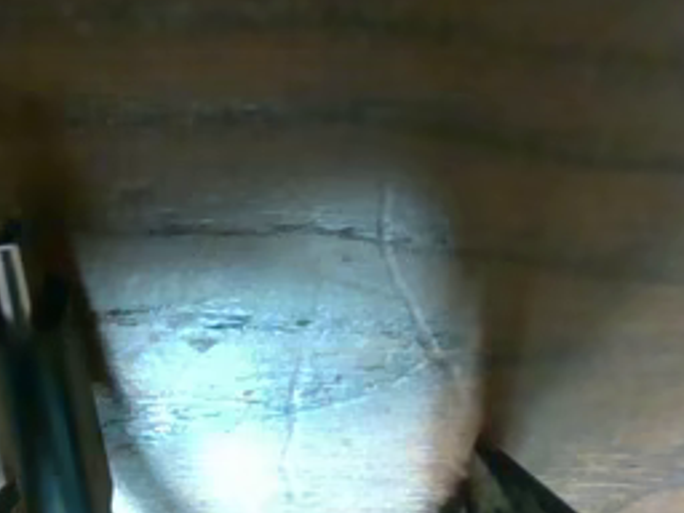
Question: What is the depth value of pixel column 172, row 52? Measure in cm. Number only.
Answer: 6.6

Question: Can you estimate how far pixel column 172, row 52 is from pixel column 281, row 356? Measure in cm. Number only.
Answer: 3.3

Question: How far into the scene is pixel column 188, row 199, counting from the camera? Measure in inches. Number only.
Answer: 2.9

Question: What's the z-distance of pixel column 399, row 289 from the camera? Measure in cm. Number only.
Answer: 8.2

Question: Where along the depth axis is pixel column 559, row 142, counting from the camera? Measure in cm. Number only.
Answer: 7.5

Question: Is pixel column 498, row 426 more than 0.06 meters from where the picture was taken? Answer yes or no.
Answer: yes

